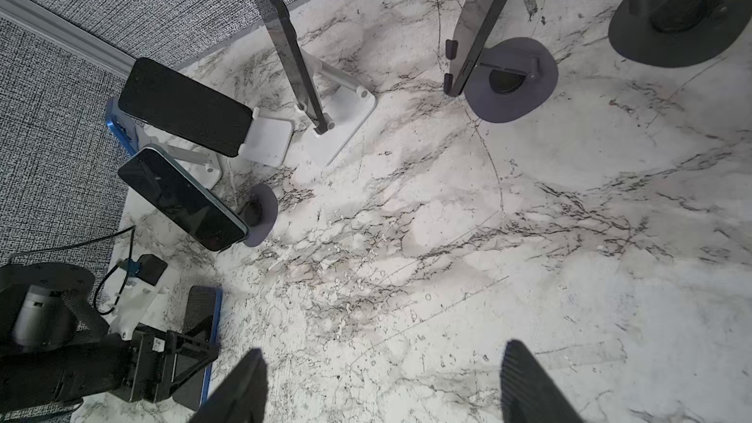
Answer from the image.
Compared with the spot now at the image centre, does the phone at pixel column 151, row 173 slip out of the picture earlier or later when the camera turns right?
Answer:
earlier
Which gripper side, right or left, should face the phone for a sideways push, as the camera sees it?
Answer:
left
